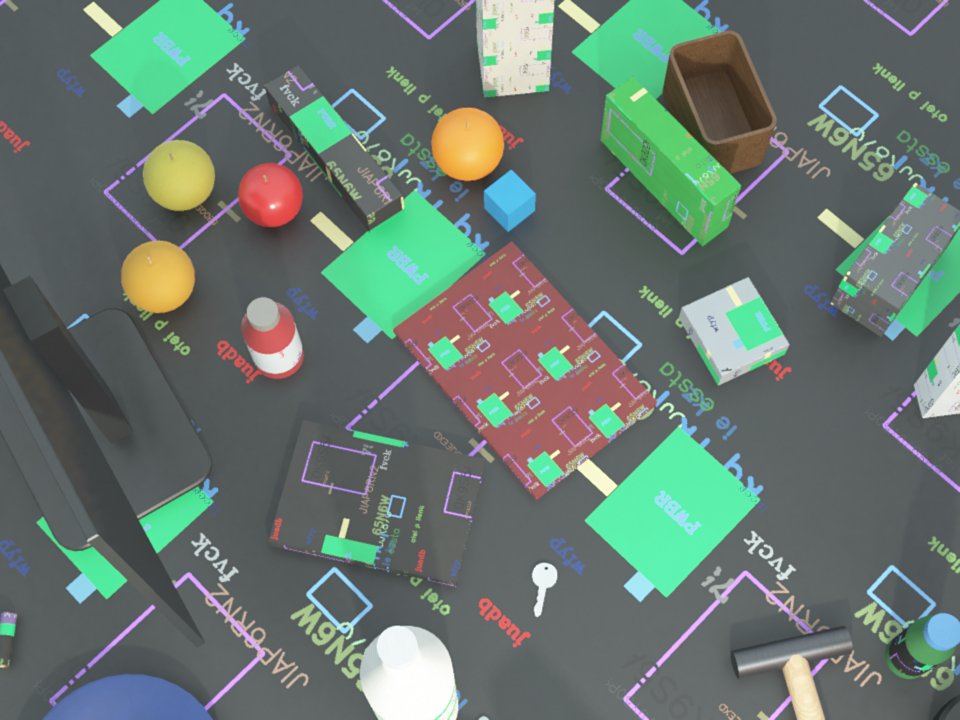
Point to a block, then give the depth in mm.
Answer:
(509, 200), 1524 mm

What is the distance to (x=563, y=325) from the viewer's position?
1502 mm

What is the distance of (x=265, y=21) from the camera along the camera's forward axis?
1655mm

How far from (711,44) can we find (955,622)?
66.0 centimetres

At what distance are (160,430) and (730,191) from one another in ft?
2.034

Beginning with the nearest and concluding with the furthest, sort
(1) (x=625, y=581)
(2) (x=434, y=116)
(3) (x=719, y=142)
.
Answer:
(1) (x=625, y=581)
(3) (x=719, y=142)
(2) (x=434, y=116)

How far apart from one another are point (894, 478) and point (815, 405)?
4.15 inches

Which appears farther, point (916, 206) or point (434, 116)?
point (434, 116)

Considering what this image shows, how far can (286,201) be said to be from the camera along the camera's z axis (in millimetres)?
1513

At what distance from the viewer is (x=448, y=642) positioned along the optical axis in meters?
1.393

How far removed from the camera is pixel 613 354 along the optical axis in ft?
4.887

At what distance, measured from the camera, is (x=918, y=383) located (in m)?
1.469

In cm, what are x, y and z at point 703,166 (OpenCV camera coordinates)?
(22.6, -19.5, 147.4)

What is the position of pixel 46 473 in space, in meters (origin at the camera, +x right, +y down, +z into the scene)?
(-0.431, 0.113, 1.450)

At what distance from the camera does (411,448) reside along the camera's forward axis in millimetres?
1450

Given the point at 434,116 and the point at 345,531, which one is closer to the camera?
the point at 345,531

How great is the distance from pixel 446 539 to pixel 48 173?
23.67 inches

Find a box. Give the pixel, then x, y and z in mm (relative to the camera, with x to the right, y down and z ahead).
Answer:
[897,259], at (416, -100, 1456)

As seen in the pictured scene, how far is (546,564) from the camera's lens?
4.649 ft
